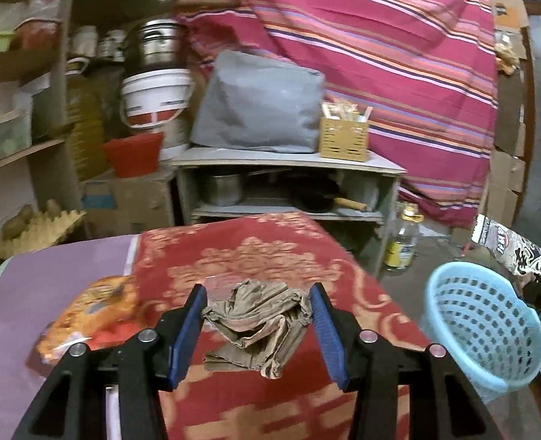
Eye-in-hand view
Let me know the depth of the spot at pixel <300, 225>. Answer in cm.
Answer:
46.6cm.
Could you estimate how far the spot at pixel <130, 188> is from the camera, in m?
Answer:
0.651m.
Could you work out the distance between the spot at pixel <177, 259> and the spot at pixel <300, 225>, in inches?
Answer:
9.2in.
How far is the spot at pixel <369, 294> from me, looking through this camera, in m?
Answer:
0.296m.
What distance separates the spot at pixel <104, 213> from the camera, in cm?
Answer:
67.5cm.
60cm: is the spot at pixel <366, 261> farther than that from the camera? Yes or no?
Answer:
Yes.
